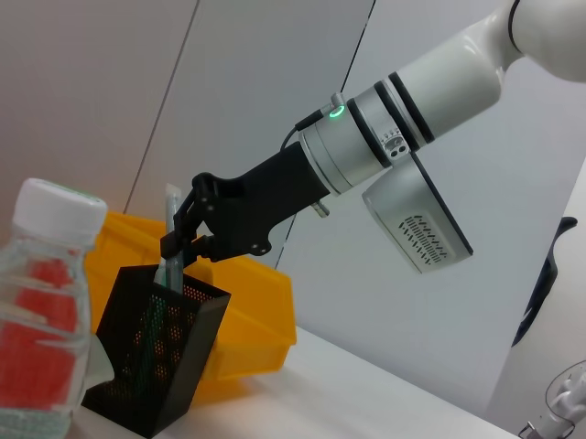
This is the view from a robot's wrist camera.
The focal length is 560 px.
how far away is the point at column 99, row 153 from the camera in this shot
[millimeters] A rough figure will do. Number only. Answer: 587
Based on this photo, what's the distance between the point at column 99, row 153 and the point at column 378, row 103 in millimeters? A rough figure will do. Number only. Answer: 324
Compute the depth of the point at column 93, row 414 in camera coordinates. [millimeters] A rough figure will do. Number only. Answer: 422
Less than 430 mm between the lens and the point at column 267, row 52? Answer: no
